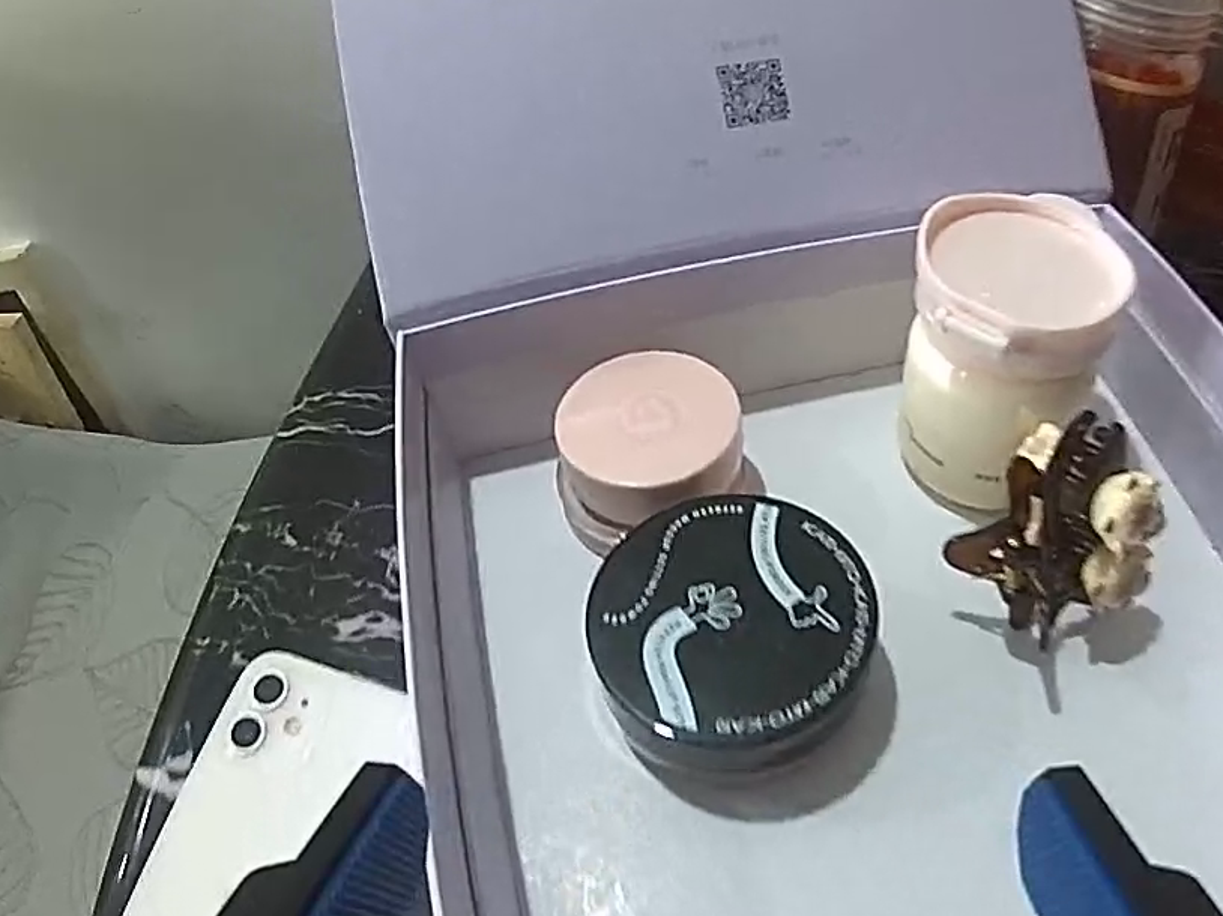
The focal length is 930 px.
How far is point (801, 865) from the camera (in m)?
0.205
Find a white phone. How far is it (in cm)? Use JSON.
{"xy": [232, 804], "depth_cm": 21.0}
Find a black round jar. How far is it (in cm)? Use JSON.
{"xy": [738, 626], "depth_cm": 20.7}
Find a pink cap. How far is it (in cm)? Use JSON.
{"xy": [1005, 353], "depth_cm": 21.3}
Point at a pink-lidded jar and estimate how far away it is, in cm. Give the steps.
Pixel: (648, 431)
Opposite edges: (558, 476), (738, 402)
Apparent size = sqrt((738 - 558)^2 + (476 - 402)^2) = 195 px
Real size: about 5.2 cm
Depth = focal length * real size / apparent size = 930 * 5.2 / 195 = 24.8 cm
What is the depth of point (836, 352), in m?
0.288
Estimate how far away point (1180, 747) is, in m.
0.216
